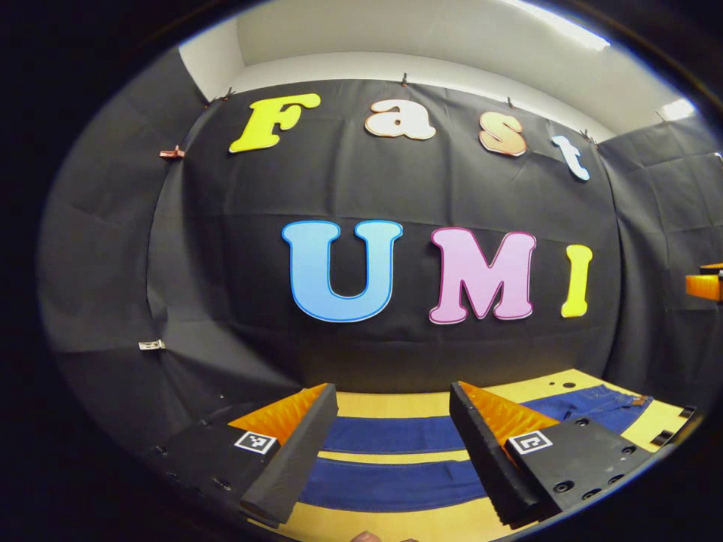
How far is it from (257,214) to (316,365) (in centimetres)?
55.7

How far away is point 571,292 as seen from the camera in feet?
1.984

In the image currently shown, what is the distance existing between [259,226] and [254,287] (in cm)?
20.3

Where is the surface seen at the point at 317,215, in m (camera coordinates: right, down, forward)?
(-0.125, -0.174, 0.648)

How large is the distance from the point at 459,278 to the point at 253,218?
2.081 ft

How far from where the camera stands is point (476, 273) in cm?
62.8

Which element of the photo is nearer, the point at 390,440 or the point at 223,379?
the point at 390,440

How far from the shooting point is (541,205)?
0.614 metres

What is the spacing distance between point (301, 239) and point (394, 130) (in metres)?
0.487

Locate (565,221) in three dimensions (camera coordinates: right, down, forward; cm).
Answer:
(70.3, -20.6, 60.0)

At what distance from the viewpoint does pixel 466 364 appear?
0.663 metres

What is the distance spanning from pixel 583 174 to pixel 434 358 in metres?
1.024

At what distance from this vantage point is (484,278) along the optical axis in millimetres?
625

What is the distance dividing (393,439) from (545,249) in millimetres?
785

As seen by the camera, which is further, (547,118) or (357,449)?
(547,118)

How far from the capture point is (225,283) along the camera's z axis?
0.675m

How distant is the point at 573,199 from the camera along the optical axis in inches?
23.42

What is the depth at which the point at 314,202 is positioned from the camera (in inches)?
25.55

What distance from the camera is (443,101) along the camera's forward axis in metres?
0.646

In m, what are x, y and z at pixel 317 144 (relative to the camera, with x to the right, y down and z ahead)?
(-0.153, -0.449, 0.653)

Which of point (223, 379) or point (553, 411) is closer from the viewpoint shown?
point (553, 411)
